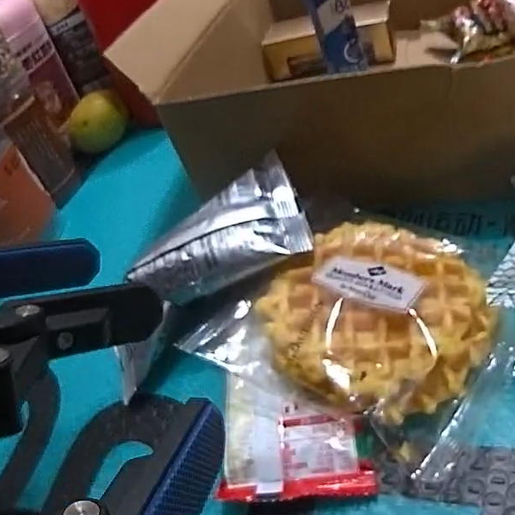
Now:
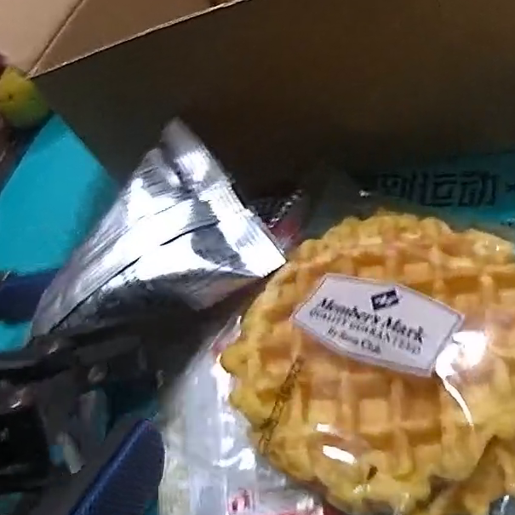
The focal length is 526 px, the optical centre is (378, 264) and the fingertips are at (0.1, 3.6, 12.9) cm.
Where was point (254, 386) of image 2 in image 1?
[284, 321]
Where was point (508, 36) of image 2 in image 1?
[493, 118]
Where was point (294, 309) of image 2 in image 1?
[312, 274]
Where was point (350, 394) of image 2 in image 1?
[351, 326]
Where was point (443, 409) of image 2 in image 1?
[411, 335]
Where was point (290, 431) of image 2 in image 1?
[310, 347]
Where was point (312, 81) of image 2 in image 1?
[361, 136]
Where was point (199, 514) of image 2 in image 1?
[258, 416]
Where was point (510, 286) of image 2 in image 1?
[454, 272]
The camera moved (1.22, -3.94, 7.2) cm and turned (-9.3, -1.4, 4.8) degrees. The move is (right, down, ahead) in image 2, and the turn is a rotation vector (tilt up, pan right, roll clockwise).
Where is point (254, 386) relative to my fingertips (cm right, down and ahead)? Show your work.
Match in image 1: (284, 321)
Lens distortion: small
With the camera's turn undone = (284, 321) rotated by (9.3, 1.4, -4.8) degrees = (299, 242)
Disparity in y = 242 - 386 = -144 px
Pixels from centre = 242 - 264 = -22 px
Depth = (focal length · move down - pixels from centre · move ahead) / disparity = (526 · (-3.94) - (-22) · 7.2) / (-144) = (-2072.44 - (-158.4)) / (-144) = -1914.04 / (-144) = 13.3 cm
Right of the camera ≈ -3.3 cm
Down from the camera ≈ 3.2 cm
From the fingertips = (right, down, depth) - fingertips = (-3.3, 3.2, 13.3) - (0.1, 3.6, 12.9) = (-3.4, -0.4, 0.4) cm
Is that point where the fingertips would close? maybe
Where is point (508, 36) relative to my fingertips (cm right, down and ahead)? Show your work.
Match in image 1: (493, 118)
Lens distortion: too large to triangulate
Estimated depth ≈ 13.6 cm
Right of the camera ≈ 3.7 cm
Down from the camera ≈ -6.5 cm
From the fingertips = (right, down, depth) - fingertips = (3.7, -6.5, 13.6) - (0.1, 3.6, 12.9) = (3.6, -10.1, 0.7) cm
Is that point where the fingertips would close? no
